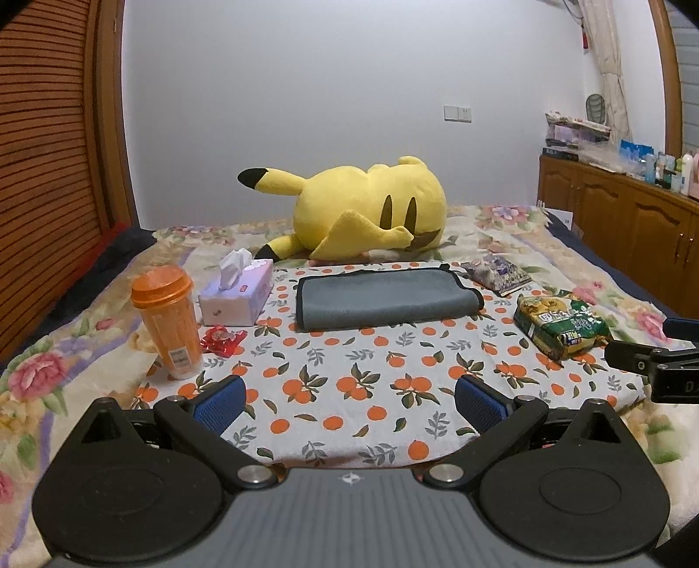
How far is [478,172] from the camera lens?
1.719 metres

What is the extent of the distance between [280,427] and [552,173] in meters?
2.013

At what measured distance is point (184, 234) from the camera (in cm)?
92.8

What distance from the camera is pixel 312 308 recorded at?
1.603 ft

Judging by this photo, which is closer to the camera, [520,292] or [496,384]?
[496,384]

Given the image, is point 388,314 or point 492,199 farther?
point 492,199

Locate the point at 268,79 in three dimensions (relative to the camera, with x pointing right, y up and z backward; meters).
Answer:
(-0.453, 1.190, -1.395)

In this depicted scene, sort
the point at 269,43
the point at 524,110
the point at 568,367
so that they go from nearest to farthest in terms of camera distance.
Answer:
the point at 568,367 → the point at 269,43 → the point at 524,110

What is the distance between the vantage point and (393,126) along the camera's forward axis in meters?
1.579

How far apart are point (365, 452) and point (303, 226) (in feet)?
1.884

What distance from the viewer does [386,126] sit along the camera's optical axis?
1.576 m

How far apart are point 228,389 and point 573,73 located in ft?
8.216

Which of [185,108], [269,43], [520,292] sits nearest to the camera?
[520,292]

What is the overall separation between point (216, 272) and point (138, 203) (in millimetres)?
1438

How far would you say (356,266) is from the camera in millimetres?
694

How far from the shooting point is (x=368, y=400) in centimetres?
35.1

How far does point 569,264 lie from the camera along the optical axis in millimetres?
725

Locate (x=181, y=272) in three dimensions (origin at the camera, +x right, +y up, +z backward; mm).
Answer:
(-208, 36, -354)

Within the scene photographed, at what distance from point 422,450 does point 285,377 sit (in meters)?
0.187

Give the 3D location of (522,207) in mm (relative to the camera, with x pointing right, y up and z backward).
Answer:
(641, 359, -1075)

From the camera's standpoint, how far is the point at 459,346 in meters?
0.431

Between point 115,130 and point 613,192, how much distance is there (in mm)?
2626
